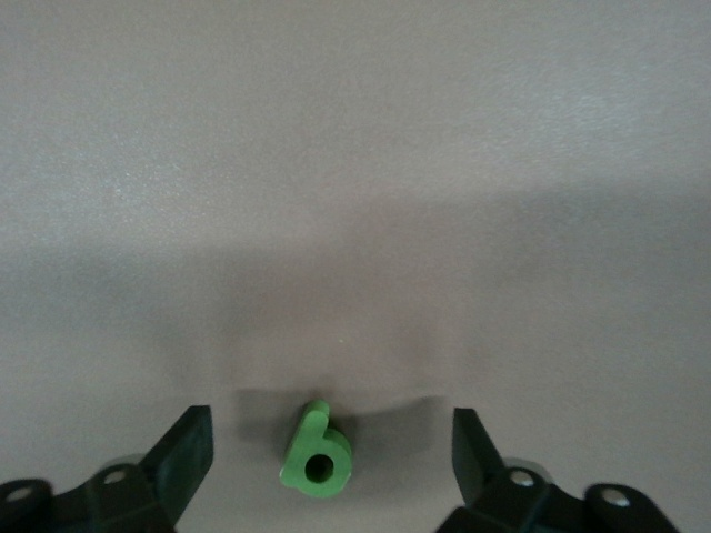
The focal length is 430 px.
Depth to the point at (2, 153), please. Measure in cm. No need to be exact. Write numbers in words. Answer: fifteen centimetres
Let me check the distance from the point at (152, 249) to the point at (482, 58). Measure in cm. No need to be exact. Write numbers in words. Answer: thirteen centimetres
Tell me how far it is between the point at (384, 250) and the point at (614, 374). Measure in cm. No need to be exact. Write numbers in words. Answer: ten centimetres
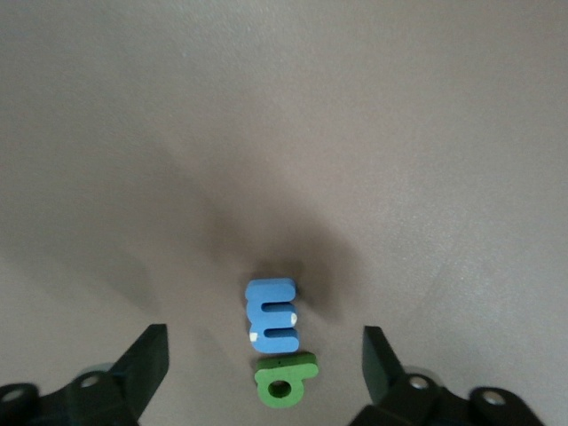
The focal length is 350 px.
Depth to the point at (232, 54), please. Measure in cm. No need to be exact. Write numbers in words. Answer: fifteen centimetres
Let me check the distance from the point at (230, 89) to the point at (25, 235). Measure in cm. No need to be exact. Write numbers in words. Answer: twelve centimetres
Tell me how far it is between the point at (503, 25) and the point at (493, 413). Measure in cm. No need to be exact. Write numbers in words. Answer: fifteen centimetres
